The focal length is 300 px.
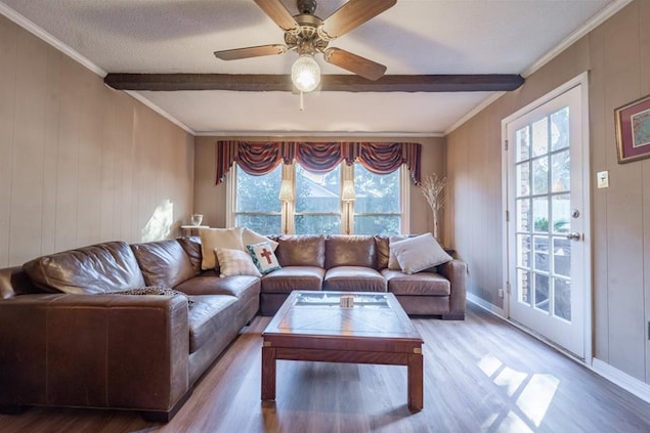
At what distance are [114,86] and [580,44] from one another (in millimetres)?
3856

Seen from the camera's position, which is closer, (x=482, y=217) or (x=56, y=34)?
(x=56, y=34)

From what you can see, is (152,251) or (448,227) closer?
(152,251)

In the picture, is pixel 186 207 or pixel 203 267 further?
pixel 186 207

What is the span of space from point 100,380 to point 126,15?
222 centimetres

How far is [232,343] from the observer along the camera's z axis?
8.14ft

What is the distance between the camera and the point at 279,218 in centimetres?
468

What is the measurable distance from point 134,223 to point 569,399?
12.7 feet

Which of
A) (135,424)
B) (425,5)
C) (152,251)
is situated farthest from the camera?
(152,251)

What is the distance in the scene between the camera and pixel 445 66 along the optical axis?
264cm

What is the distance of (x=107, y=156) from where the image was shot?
282 cm

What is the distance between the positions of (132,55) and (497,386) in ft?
11.9

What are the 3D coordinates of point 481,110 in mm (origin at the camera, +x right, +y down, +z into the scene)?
(1839, -1251, 3531)

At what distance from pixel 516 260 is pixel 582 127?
1312mm

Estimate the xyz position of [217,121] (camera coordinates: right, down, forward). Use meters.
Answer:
(-1.48, -1.31, 4.13)

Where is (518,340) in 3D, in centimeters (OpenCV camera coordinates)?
(163, 104, 253)

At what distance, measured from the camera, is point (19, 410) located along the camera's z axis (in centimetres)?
157

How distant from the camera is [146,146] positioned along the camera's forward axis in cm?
343

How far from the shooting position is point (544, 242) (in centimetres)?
257

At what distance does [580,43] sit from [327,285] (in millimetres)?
2849

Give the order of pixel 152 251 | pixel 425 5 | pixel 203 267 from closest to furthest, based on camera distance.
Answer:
pixel 425 5, pixel 152 251, pixel 203 267

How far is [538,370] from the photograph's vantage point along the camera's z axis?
6.70ft

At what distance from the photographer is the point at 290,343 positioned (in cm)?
166
